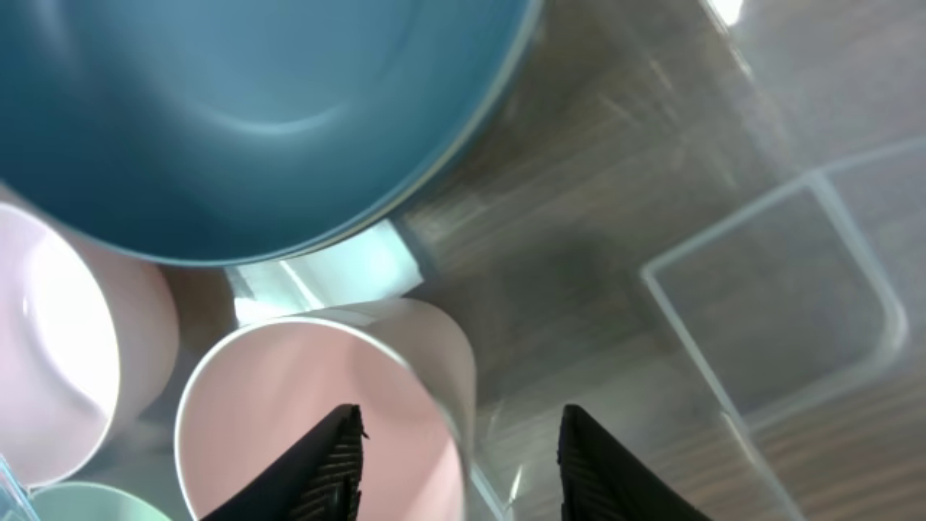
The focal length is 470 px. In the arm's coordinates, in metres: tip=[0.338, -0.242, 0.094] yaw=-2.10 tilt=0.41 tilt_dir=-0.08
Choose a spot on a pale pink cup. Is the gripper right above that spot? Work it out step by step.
Pale pink cup: at (88, 316)
Spot straight below the gripper: (506, 322)
Offset right in the image ≈ -0.204 m
Offset up in the image ≈ -0.007 m
Image right, in the arm's axes = (cos(yaw), sin(yaw)) = (cos(-2.10), sin(-2.10)) = (-0.505, -0.863)
Image up, in the arm's axes = (-sin(yaw), cos(yaw)) = (0.863, -0.505)
Move = offset right × image right + offset up × image up = -0.204 × (-0.505, -0.863) + (-0.007) × (0.863, -0.505) = (0.097, 0.180) m
New position = tip + move = (0.338, -0.242) + (0.097, 0.180) = (0.435, -0.062) m
Distance to move = √(0.097² + 0.180²) = 0.204 m
Lined up (within 0.02 m)? 0.204 ≥ 0.02, so no
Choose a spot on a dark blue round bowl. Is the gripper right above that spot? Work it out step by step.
Dark blue round bowl: at (226, 128)
Spot straight below the gripper: (506, 322)
Offset right in the image ≈ -0.106 m
Offset up in the image ≈ 0.076 m
Image right, in the arm's axes = (cos(yaw), sin(yaw)) = (cos(-2.10), sin(-2.10)) = (-0.505, -0.863)
Image up, in the arm's axes = (-sin(yaw), cos(yaw)) = (0.863, -0.505)
Move = offset right × image right + offset up × image up = -0.106 × (-0.505, -0.863) + 0.076 × (0.863, -0.505) = (0.119, 0.053) m
New position = tip + move = (0.338, -0.242) + (0.119, 0.053) = (0.457, -0.189) m
Distance to move = √(0.119² + 0.053²) = 0.130 m
Lined up (within 0.02 m)? 0.130 ≥ 0.02, so no
